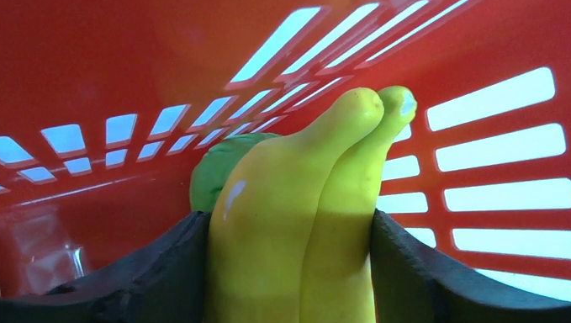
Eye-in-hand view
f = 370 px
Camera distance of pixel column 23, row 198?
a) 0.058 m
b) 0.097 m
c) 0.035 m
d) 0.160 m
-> d
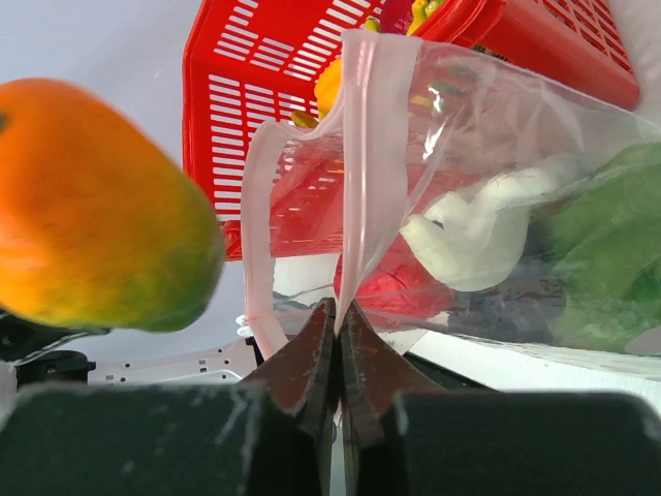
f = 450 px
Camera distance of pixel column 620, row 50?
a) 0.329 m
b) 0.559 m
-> a
